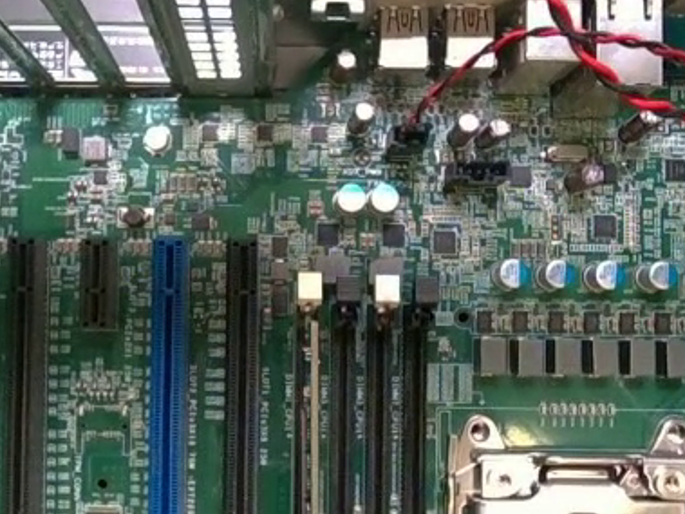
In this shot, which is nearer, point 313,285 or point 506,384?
point 313,285

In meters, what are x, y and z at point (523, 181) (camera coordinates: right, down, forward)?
(0.052, -0.021, 0.214)

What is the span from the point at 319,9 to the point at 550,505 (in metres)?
0.148

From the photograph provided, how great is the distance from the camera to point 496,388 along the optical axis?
20.8 centimetres

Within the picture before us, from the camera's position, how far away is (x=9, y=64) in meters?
0.198

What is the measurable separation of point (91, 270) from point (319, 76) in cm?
8.6

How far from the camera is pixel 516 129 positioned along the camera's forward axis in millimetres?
216

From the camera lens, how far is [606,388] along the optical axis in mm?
211

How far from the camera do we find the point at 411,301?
0.678 ft

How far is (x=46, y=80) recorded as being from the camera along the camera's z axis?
196 millimetres

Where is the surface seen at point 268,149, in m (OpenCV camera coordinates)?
(-0.022, -0.031, 0.209)

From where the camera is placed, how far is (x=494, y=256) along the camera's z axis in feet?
0.695

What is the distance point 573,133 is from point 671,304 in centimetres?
5.7

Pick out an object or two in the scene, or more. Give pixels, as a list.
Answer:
- ram (313, 446)

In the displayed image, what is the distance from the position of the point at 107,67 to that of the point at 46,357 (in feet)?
0.271

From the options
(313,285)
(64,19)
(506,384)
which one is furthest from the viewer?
(506,384)

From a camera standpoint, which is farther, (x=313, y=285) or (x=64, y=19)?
(x=313, y=285)

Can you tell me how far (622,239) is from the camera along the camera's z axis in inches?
8.51
